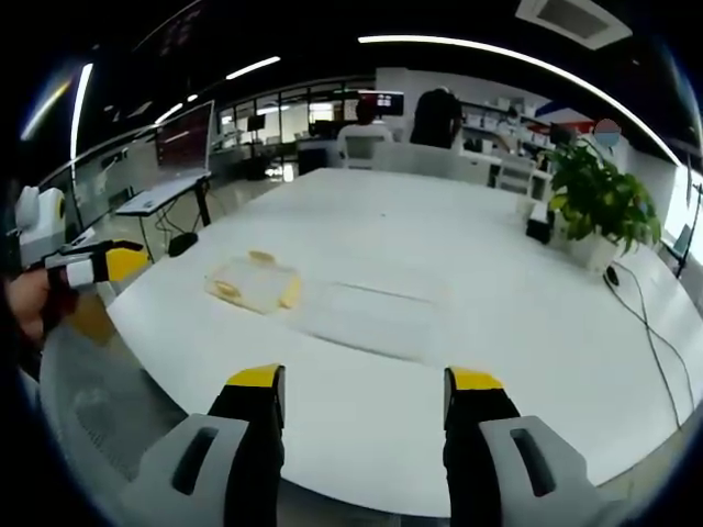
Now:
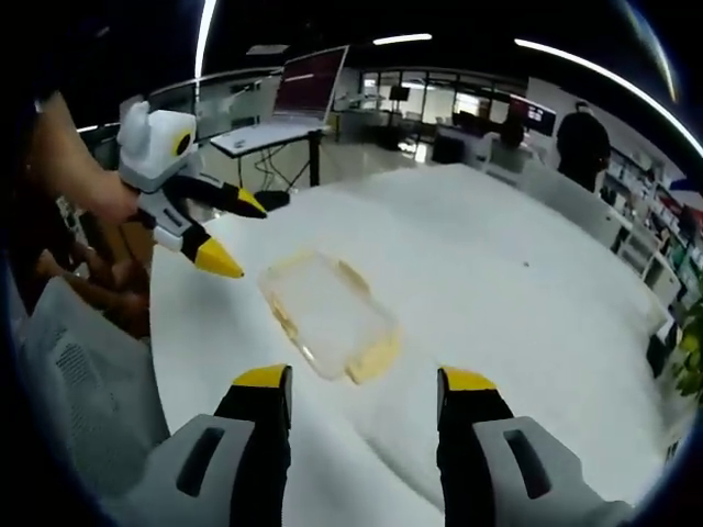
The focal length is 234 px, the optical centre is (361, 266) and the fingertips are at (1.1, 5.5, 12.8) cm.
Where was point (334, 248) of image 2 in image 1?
[244, 251]
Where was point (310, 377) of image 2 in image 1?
[257, 317]
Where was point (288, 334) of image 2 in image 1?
[234, 303]
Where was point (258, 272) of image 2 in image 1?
[199, 283]
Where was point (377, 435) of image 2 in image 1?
[317, 330]
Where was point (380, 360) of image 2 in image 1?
[297, 292]
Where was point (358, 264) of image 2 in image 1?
[262, 253]
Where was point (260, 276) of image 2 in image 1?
[202, 284]
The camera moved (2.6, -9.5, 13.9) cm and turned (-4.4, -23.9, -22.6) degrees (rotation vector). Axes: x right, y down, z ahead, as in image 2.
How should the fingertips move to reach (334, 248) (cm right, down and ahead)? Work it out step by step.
In image 1: (244, 251)
Lens distortion: too large to triangulate
Depth ≈ 36.7 cm
Right of the camera = (x - centre x) × depth / focal length = (334 - 361) × 36.7 / 234 = -4.2 cm
Down from the camera = (y - centre y) × depth / focal length = (248 - 266) × 36.7 / 234 = -2.8 cm
From the fingertips = (right, down, depth) - fingertips = (-4.2, -2.8, 36.7) - (1.1, 5.5, 12.8) = (-5.3, -8.3, 23.9) cm
Between the fingers? no
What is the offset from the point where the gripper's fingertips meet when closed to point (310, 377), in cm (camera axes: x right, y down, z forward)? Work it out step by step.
In image 1: (257, 317)
Lens distortion: too large to triangulate
Depth ≈ 20.5 cm
Right of the camera ≈ -5.0 cm
Down from the camera ≈ 10.8 cm
From the fingertips = (right, down, depth) - fingertips = (-5.0, 10.8, 20.5) - (1.1, 5.5, 12.8) = (-6.1, 5.3, 7.7) cm
Between the fingers? no
